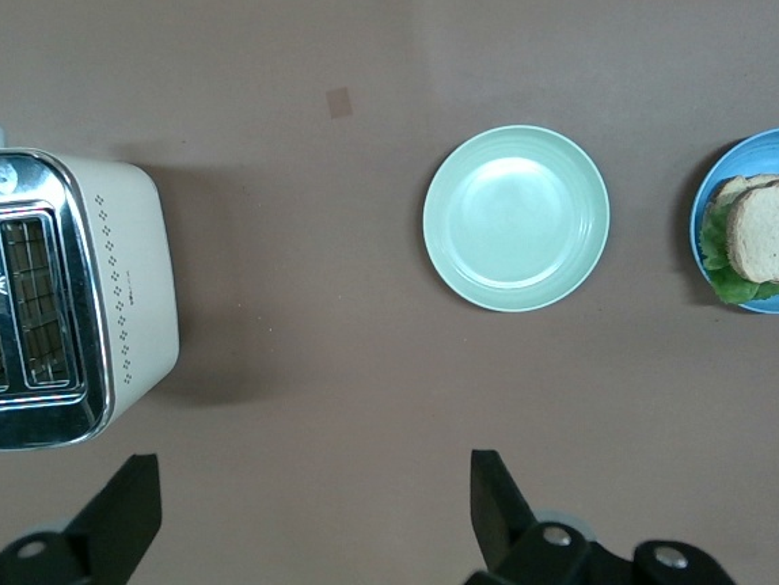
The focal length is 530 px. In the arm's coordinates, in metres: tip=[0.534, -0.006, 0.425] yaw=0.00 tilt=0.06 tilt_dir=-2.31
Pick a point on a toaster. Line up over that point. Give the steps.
Toaster: pixel (44, 299)
Spot straight below the gripper: (358, 269)
Offset right in the image ≈ -0.254 m
Offset up in the image ≈ 0.003 m
Image right, in the arm's axes = (cos(yaw), sin(yaw)) = (cos(0.00), sin(0.00)) = (1.000, 0.000)
Image up, in the arm's axes = (-sin(yaw), cos(yaw)) = (0.000, 1.000)
Move = offset right * image right + offset up * image up = -0.254 * (1.000, 0.000) + 0.003 * (0.000, 1.000) = (-0.254, 0.003) m
Goal = tip + move = (0.534, -0.006) + (-0.254, 0.003) = (0.280, -0.003) m
Length of the move = sqrt((-0.254)^2 + 0.003^2) = 0.254 m
Lined up already (within 0.02 m)? 0.254 >= 0.02, so no
